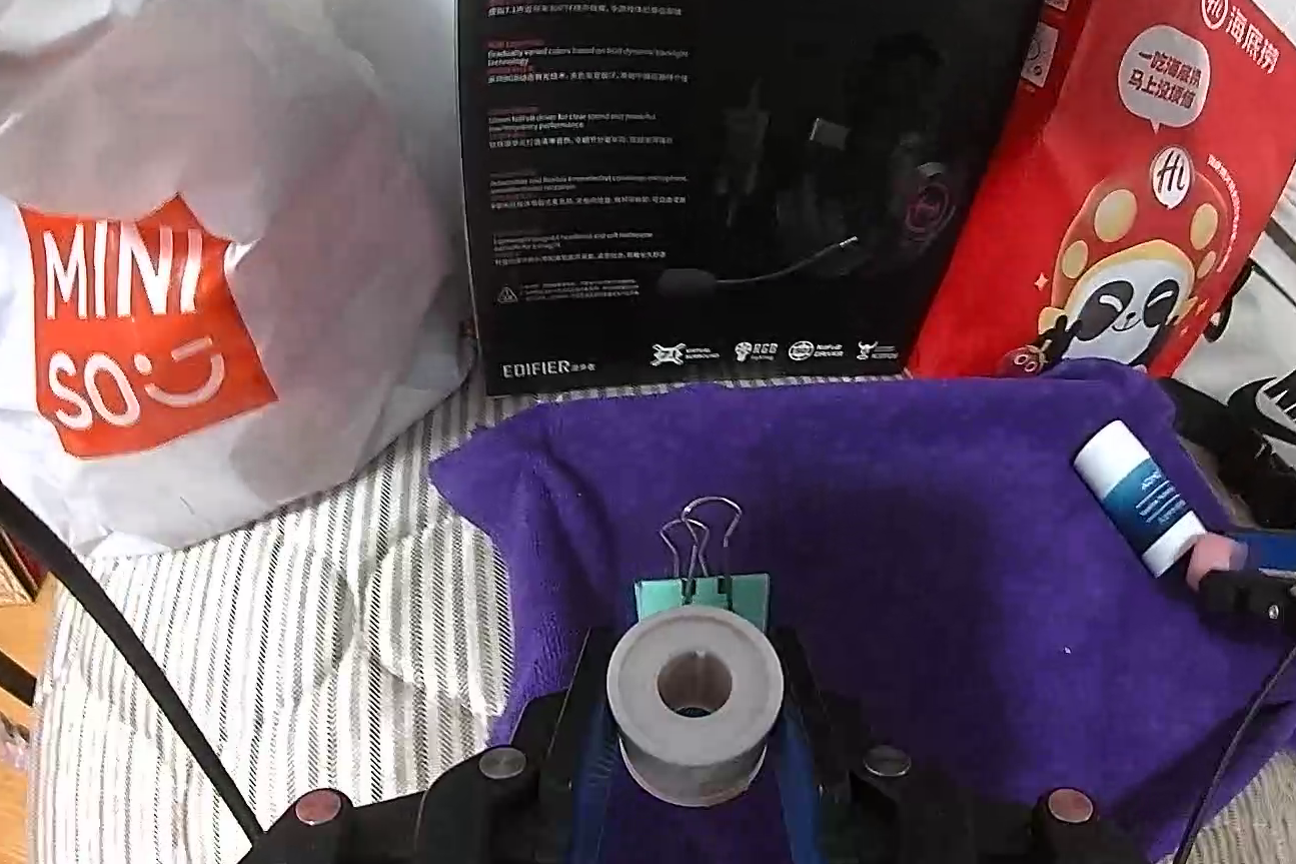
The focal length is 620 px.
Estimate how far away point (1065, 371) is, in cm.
27.6
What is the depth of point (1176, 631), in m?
0.221
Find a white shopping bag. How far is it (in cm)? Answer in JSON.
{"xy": [180, 292], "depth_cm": 10.1}
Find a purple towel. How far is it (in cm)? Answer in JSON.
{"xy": [953, 582], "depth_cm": 22.5}
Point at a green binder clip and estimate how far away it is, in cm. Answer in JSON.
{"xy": [692, 582], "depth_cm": 18.8}
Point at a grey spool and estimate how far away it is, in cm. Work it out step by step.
Position in the image: (692, 681)
Edge pixels: (609, 706), (780, 706)
Size in the image = 780 - 609 = 171 px
Physical size ≈ 2.7 cm
Distance from the camera = focal length · physical size / size in the image = 620 · 2.7 / 171 = 9.8 cm
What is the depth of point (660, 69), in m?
0.163
